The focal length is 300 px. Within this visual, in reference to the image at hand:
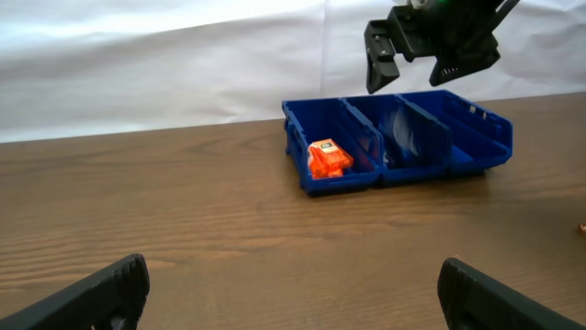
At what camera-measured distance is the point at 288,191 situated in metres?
0.416

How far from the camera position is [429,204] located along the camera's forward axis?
0.393 m

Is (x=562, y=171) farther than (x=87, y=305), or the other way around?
(x=562, y=171)

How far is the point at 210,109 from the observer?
0.578 metres

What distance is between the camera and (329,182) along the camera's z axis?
387mm

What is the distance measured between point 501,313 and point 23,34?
2.163 feet

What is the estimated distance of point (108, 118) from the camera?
552 millimetres

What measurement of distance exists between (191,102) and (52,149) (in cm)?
25.0

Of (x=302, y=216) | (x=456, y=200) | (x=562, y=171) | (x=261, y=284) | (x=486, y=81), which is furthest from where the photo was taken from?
(x=486, y=81)

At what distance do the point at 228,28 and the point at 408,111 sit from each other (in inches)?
12.90

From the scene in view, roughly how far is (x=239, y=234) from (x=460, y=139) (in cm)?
38.1

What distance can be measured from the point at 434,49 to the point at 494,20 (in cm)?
5.2

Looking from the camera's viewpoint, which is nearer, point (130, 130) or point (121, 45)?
point (121, 45)

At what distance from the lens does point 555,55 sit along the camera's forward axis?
68.1 cm

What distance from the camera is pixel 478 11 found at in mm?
265

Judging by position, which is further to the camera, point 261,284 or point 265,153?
point 265,153

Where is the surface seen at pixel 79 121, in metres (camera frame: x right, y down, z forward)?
(-0.394, -0.080, 0.545)

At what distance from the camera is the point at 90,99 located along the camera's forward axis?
1.734ft

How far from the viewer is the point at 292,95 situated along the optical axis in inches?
23.37

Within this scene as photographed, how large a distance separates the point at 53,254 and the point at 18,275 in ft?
0.105

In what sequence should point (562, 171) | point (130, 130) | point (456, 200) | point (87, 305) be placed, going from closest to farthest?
1. point (87, 305)
2. point (456, 200)
3. point (562, 171)
4. point (130, 130)

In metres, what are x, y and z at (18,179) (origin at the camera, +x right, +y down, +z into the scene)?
(-0.406, 0.021, 0.433)

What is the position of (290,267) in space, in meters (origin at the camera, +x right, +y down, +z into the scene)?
(-0.003, 0.104, 0.308)
